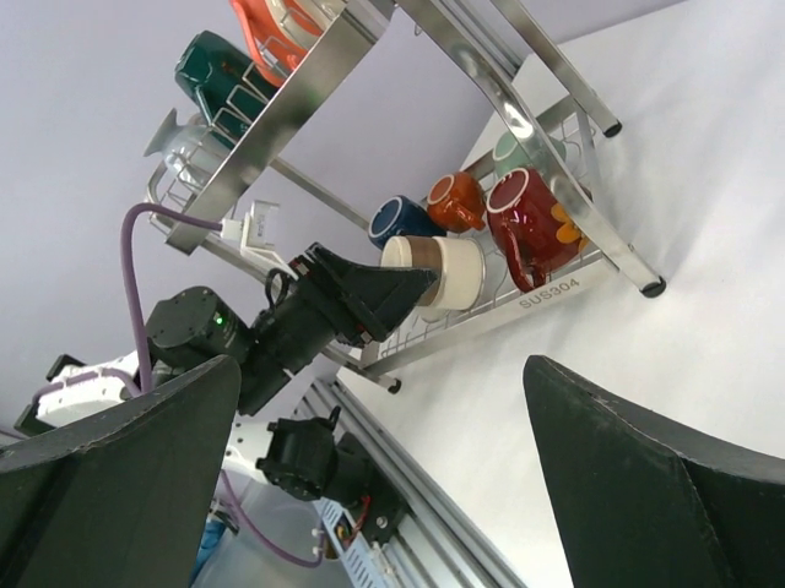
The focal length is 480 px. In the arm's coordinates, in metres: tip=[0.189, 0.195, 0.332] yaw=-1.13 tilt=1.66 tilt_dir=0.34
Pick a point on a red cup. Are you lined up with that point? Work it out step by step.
Red cup: at (532, 229)
Spot straight below the gripper: below the picture
Gap right in the picture: about -0.015 m
Gap up in the picture: about 0.302 m
Picture right, in the arm's axes = (cos(yaw), sin(yaw)) = (cos(-1.13), sin(-1.13)) = (0.427, -0.904)
Picture up, in the arm's axes = (-sin(yaw), cos(yaw)) = (0.904, 0.427)
Move = gap right * picture right + gap up * picture up = -0.015 * (0.427, -0.904) + 0.302 * (0.904, 0.427) = (0.267, 0.143) m
Goal = tip + move = (0.189, 0.195) + (0.267, 0.143) = (0.456, 0.338) m
Length of the move = sqrt(0.267^2 + 0.143^2) = 0.303 m
Lined up (within 0.02 m)? 0.303 >= 0.02, so no
